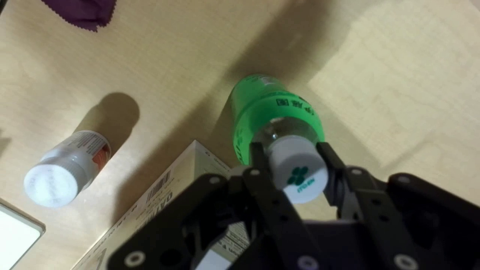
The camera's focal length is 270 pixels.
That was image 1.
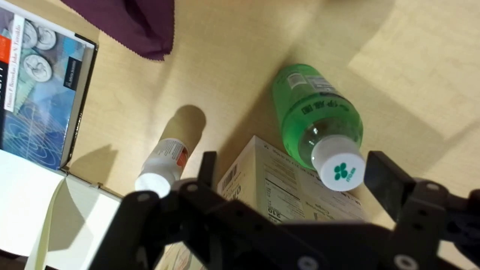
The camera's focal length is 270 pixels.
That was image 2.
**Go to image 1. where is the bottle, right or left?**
Left

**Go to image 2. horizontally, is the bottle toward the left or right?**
Right

